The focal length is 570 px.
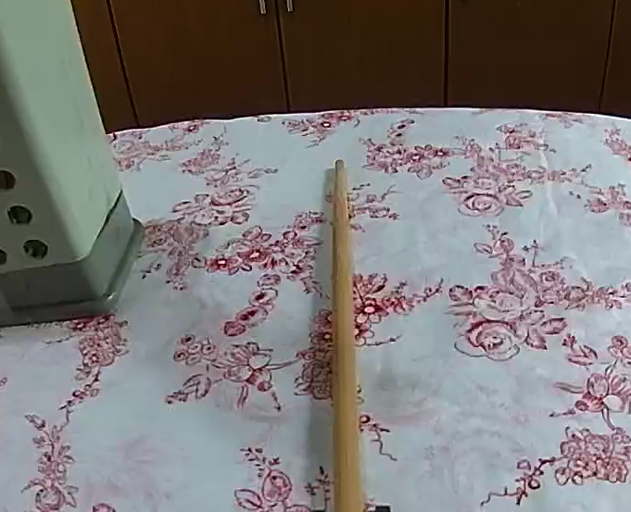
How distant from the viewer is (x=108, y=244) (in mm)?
199

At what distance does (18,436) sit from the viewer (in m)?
0.15

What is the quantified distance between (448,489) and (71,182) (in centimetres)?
14.7

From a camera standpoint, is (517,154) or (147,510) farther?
(517,154)

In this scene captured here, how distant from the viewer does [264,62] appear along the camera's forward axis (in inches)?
50.40

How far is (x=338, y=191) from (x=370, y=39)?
1.13 metres

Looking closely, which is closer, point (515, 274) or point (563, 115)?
point (515, 274)

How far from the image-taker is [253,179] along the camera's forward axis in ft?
0.84

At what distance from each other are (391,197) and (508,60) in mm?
1208

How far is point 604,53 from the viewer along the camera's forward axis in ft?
4.03

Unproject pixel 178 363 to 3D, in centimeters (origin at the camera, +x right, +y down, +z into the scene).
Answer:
(-4.2, 3.2, 16.9)

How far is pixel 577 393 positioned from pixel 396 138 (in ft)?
0.55

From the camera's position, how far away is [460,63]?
1.28m

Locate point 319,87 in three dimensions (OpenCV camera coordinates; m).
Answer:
(0.005, -0.406, 1.323)

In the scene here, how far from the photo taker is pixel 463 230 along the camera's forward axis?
0.21m

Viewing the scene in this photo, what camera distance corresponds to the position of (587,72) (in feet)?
4.15

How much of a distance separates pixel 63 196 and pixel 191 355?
6.6 cm

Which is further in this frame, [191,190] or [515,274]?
[191,190]

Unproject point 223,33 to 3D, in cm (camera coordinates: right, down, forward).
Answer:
(-21.0, -51.9, 123.0)

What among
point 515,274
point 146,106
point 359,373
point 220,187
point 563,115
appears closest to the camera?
point 359,373

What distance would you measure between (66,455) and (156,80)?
1.28 metres

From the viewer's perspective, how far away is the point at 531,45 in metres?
1.24

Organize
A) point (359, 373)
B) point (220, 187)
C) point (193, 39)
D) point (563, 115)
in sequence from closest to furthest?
point (359, 373) → point (220, 187) → point (563, 115) → point (193, 39)
